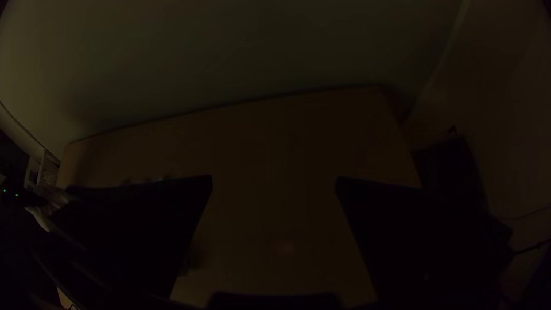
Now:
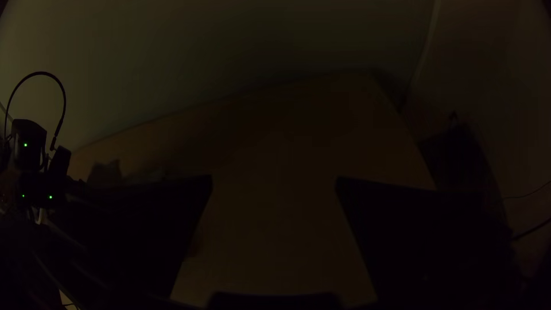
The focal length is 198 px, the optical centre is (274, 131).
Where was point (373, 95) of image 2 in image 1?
[382, 117]
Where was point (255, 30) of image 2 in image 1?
[267, 38]
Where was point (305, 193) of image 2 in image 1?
[307, 217]
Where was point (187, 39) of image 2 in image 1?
[191, 42]
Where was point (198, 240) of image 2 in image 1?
[200, 255]
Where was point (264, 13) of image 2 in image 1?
[279, 21]
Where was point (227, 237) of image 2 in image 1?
[228, 255]
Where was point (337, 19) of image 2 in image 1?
[356, 33]
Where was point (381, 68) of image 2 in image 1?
[391, 83]
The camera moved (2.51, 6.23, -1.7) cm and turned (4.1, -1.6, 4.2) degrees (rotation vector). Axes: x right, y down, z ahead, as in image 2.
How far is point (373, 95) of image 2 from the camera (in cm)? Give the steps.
Match in image 1: (382, 117)
Lens distortion: too large to triangulate
Estimated depth ≈ 41.6 cm
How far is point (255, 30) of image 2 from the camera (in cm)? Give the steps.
Match in image 1: (267, 38)
Lens distortion: too large to triangulate
Estimated depth ≈ 38.5 cm
